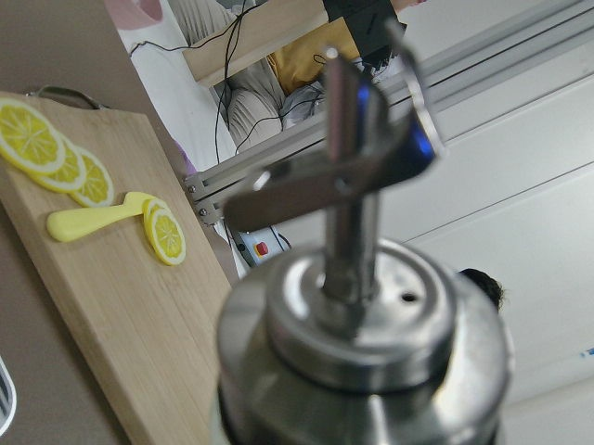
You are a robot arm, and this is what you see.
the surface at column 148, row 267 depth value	38.2 centimetres
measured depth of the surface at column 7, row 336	25.0 centimetres
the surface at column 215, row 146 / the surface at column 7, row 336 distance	88.1 centimetres
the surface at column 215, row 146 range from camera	109.2 centimetres
